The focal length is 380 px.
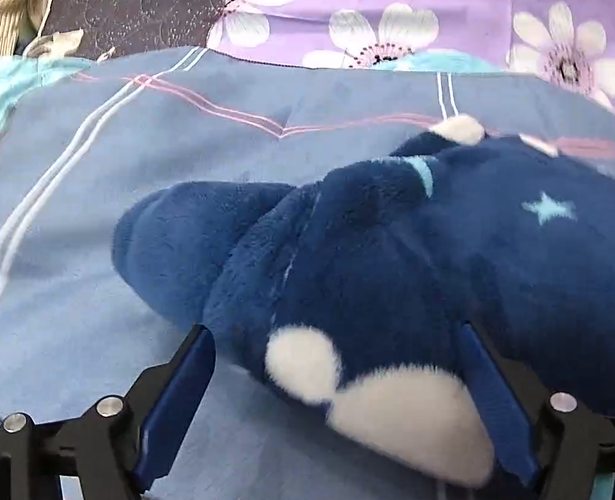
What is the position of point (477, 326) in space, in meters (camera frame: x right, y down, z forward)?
(0.050, 0.023, 0.101)

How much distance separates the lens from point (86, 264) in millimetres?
209

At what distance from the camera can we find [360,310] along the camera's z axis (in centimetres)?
11.5

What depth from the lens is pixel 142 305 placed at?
0.613 ft

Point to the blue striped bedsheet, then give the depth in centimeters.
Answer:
(69, 212), 22.5 centimeters

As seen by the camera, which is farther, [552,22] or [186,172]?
[552,22]

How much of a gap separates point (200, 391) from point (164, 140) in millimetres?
237

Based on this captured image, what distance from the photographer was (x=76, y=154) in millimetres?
251

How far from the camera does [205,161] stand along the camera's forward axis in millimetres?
280

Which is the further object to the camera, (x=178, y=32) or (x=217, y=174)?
(x=178, y=32)

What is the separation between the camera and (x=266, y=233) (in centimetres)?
13.2

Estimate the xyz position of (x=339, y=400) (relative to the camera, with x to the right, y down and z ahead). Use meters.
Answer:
(0.009, 0.047, 0.109)

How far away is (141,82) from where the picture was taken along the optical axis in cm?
31.8

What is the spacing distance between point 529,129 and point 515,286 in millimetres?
266

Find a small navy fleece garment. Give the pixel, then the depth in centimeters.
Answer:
(465, 273), 11.7 centimeters

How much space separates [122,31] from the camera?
0.561m

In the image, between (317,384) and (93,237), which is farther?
(93,237)

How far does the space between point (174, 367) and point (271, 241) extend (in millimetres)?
56

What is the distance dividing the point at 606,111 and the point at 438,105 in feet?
0.712
